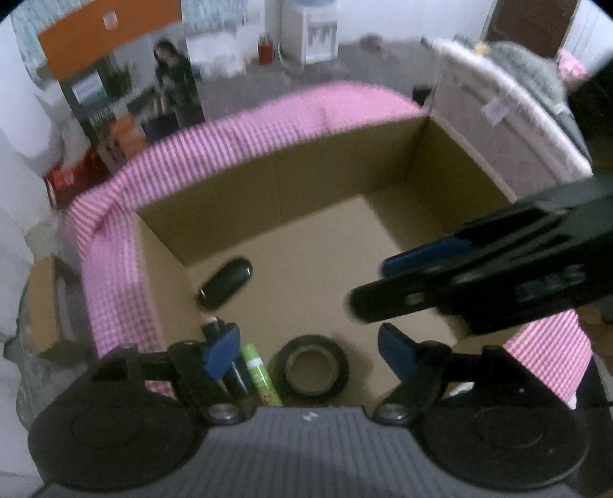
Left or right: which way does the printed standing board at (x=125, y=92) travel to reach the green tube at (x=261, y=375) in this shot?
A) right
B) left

A)

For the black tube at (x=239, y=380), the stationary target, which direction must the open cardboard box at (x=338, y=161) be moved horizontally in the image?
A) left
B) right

A)

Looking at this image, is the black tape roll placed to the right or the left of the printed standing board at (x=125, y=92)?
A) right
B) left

A)

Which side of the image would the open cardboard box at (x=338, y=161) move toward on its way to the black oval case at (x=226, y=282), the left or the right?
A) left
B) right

A)

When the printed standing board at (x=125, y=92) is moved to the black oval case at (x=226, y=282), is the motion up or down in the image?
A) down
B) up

A)

